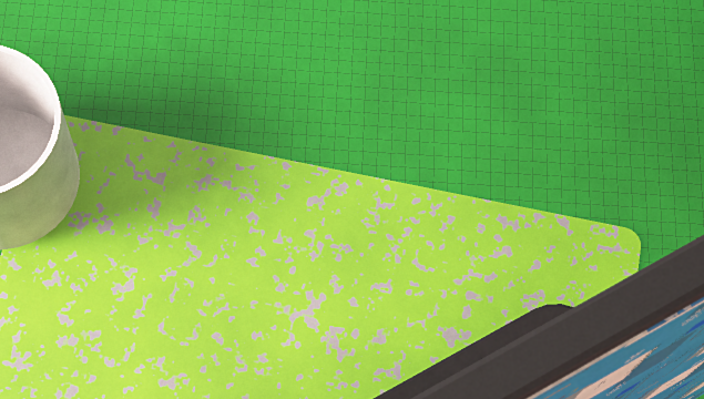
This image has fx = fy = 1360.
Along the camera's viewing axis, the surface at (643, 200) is 778 millimetres out.
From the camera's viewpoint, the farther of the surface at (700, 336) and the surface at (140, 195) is the surface at (140, 195).
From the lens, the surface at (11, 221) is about 708 millimetres away.
